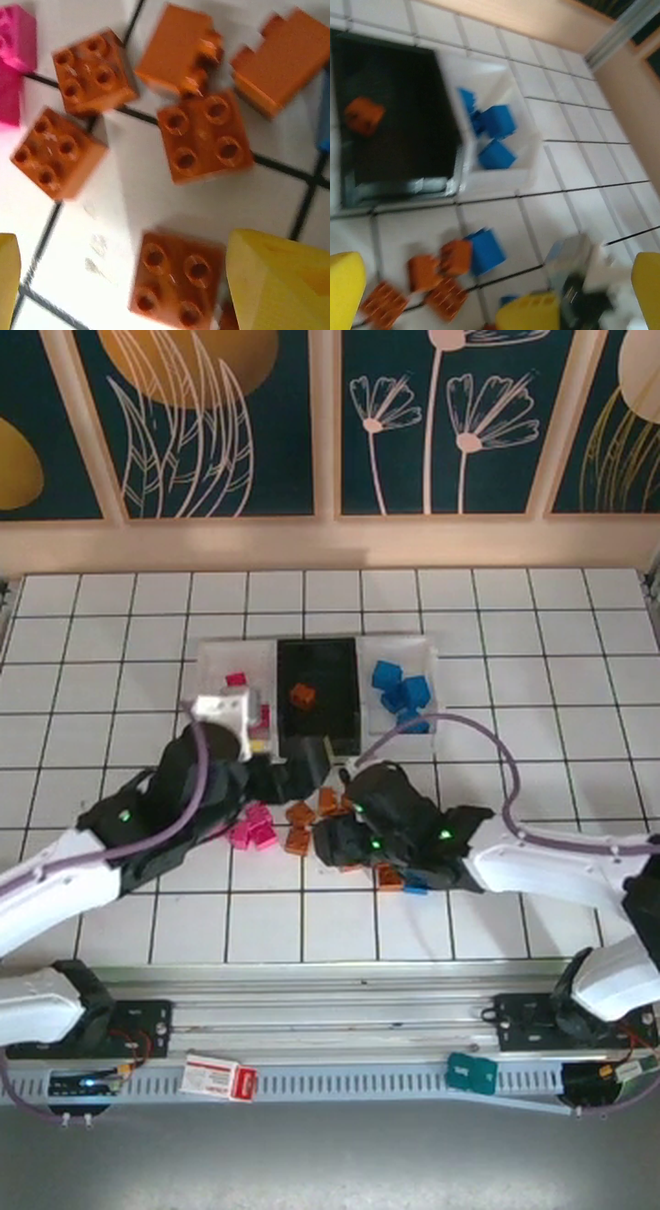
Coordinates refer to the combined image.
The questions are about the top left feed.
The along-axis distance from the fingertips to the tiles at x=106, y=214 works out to 6.0cm.
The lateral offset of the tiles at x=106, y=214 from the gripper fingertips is 0.5cm left.
